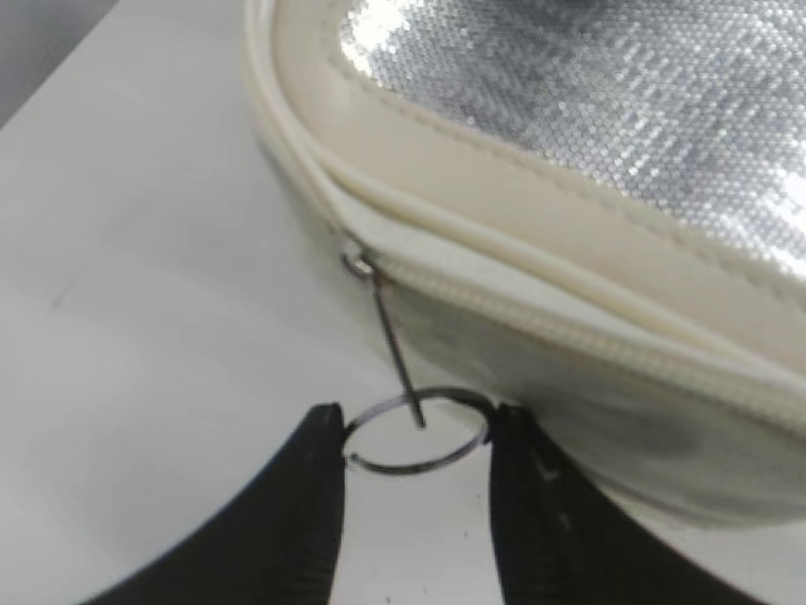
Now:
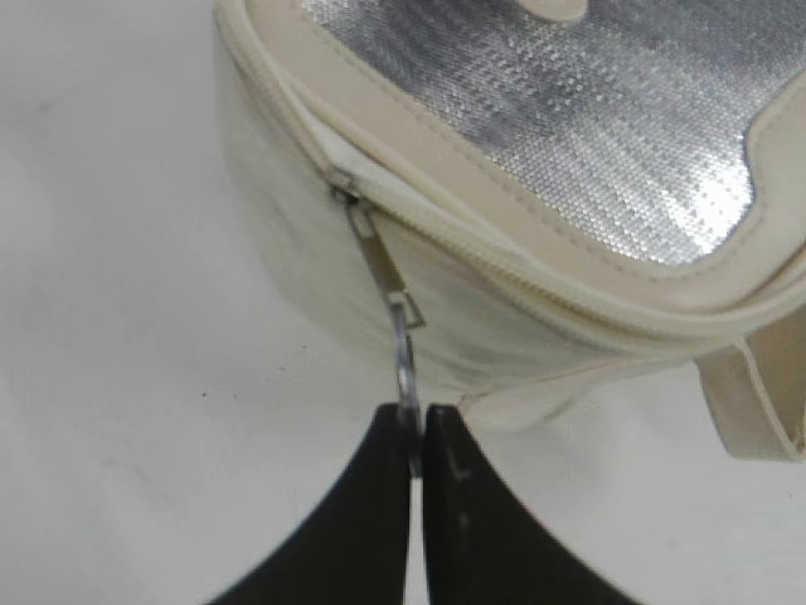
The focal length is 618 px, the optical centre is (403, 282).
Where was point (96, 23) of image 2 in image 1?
[57, 175]
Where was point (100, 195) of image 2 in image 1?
[153, 395]
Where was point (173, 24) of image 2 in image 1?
[146, 142]
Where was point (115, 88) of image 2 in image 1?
[114, 249]
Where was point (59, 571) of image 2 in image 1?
out of view
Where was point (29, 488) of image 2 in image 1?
out of view
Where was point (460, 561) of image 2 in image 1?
on the gripper
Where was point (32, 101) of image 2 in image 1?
[23, 303]
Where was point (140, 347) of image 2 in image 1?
hidden
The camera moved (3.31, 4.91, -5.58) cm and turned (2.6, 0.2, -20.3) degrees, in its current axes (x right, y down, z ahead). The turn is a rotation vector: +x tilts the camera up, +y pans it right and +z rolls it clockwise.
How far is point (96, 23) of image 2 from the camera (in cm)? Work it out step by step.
In image 1: (57, 175)
Lens distortion: small
Without the rotation = (57, 175) rotated by (-2.6, -0.2, 20.3) degrees = (111, 91)
Disparity in y = 91 - 23 = 68 px
Pixels from centre = 91 - 282 = -191 px
Depth = (focal length * move down - pixels from centre * move ahead) / disparity = (618 * 4.91 - (-191) * (-5.58)) / 68 = (3034.38 - 1065.78) / 68 = 1968.6 / 68 = 28.9 cm
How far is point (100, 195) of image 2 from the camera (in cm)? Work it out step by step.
In image 1: (153, 395)
Lens distortion: small
Without the rotation = (153, 395) rotated by (-2.6, -0.2, 20.3) degrees = (120, 329)
Disparity in y = 329 - 195 = 134 px
Pixels from centre = 329 - 282 = 47 px
Depth = (focal length * move down - pixels from centre * move ahead) / disparity = (618 * 4.91 - 47 * (-5.58)) / 134 = (3034.38 - (-262.26)) / 134 = 3296.64 / 134 = 24.6 cm
